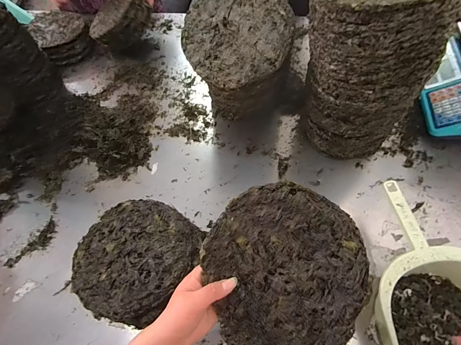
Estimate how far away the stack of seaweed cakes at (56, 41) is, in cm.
90.9
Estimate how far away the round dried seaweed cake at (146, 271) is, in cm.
46.1
